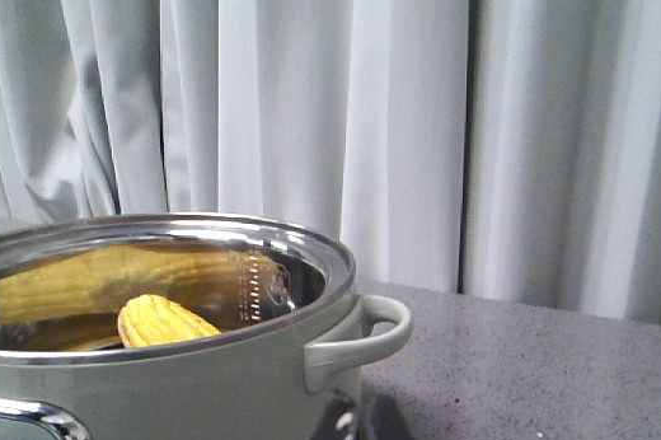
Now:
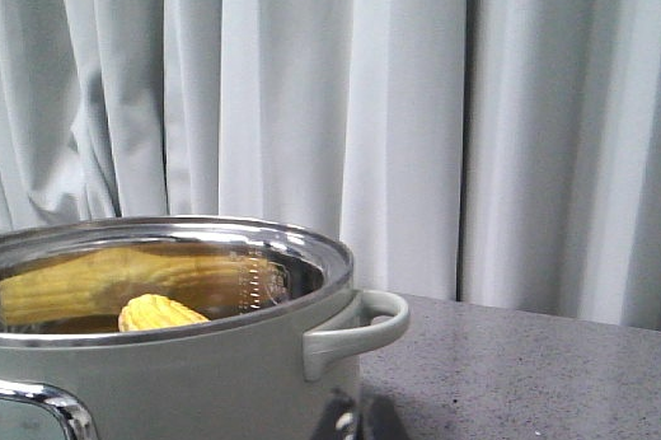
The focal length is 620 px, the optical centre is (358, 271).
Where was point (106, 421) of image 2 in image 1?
[105, 438]
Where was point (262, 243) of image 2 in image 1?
[262, 242]
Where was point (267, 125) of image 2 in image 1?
[266, 113]
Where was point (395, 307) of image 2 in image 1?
[398, 314]
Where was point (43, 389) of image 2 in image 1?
[40, 407]
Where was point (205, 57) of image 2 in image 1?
[203, 43]
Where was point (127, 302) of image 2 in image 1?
[126, 301]
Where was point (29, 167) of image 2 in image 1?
[26, 154]
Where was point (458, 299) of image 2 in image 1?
[459, 291]
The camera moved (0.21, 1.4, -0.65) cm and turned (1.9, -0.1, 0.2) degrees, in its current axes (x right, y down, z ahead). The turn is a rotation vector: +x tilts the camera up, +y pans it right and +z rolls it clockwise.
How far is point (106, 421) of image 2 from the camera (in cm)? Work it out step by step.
Same point in image 1: (105, 438)
Lens distortion: small
Corrected for the turn = (105, 438) rotated by (-1.9, 0.1, -0.2) degrees = (104, 461)
Parallax in y = 461 − 421 = 40 px
Pixels from centre = 461 − 271 = 190 px
Depth = (focal length × move down − pixels from centre × move ahead) / parallax = (620 × 1.4 − 190 × (-0.65)) / 40 = (868 − (-123.5)) / 40 = 991.5 / 40 = 24.8 cm
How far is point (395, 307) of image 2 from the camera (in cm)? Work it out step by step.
Same point in image 1: (398, 314)
Lens distortion: small
Corrected for the turn = (398, 314) rotated by (-1.9, 0.1, -0.2) degrees = (399, 335)
Parallax in y = 335 − 307 = 28 px
Pixels from centre = 335 − 271 = 64 px
Depth = (focal length × move down − pixels from centre × move ahead) / parallax = (620 × 1.4 − 64 × (-0.65)) / 28 = (868 − (-41.6)) / 28 = 909.6 / 28 = 32.5 cm
